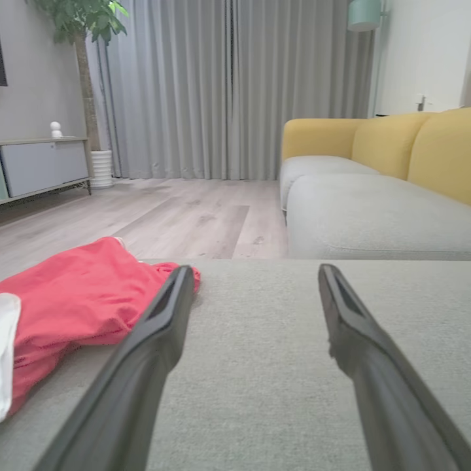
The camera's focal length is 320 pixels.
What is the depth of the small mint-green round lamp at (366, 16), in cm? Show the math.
Actual span ≈ 27.7 cm
Edge pixels: (348, 16), (381, 16)
Span in the image = 381 − 348 = 33 px
Depth = focal length × actual span / span in the image = 320 × 27.7 / 33 = 268.6 cm
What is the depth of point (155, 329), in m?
0.077
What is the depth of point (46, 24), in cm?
265.7
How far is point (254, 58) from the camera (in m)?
3.426
